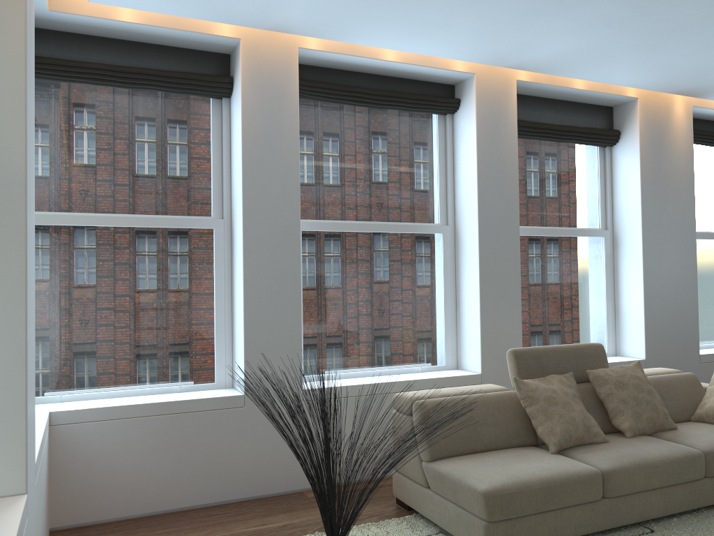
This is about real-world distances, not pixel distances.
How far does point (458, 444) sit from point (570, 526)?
71 centimetres

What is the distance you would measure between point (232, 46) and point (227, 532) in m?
3.06

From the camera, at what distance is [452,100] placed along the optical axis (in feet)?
16.3

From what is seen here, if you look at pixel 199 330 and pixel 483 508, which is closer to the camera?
pixel 483 508

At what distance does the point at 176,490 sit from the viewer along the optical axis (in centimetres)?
381

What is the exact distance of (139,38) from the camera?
4.01m

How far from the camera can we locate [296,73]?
13.8ft

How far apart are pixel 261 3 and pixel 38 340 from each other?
2.44 metres

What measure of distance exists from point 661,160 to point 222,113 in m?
3.92

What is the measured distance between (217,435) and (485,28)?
310 centimetres

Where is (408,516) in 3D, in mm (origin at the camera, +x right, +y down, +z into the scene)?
(303, 1451, 3609)

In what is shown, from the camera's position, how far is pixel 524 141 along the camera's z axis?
5.46 m

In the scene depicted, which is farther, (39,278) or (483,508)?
(39,278)

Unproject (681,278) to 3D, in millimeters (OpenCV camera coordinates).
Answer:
(2979, 99, 5675)

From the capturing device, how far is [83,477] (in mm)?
3604

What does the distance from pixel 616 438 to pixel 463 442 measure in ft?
3.43

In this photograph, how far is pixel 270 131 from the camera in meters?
4.13

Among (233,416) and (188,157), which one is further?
(188,157)

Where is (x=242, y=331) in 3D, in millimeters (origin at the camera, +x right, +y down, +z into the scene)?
(-743, 416, 4028)

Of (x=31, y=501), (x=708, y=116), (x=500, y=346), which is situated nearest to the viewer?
(x=31, y=501)

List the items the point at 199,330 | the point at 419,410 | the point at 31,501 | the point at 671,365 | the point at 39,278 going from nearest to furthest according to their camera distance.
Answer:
1. the point at 31,501
2. the point at 419,410
3. the point at 39,278
4. the point at 199,330
5. the point at 671,365

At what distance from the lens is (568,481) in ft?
10.5

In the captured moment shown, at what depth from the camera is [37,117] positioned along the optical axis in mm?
3893
